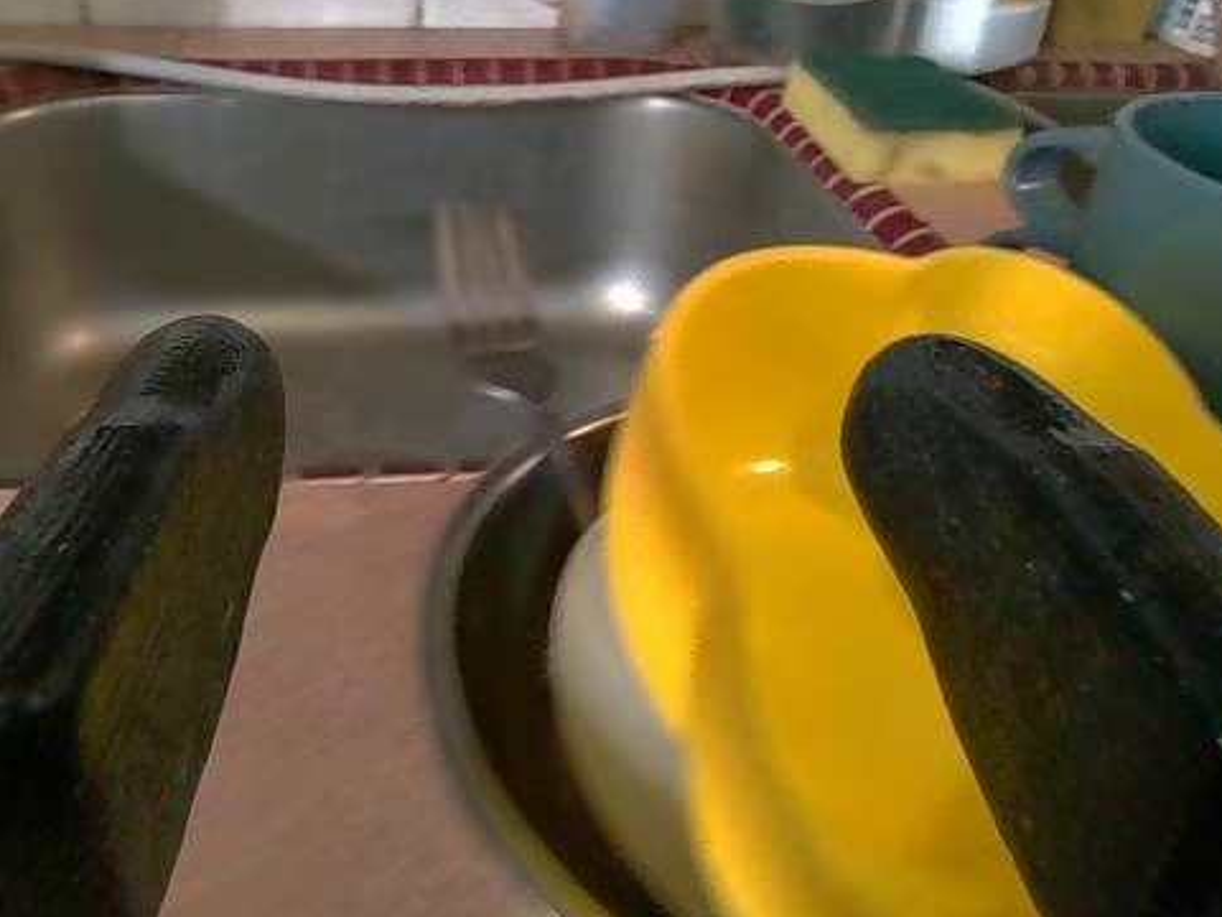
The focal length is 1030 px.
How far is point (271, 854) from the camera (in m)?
0.17
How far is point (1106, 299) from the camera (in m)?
0.20
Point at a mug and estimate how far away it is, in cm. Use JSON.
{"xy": [1185, 227], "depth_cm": 18.6}
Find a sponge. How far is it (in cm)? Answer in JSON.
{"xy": [897, 120], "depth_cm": 41.8}
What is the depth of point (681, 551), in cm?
13.6
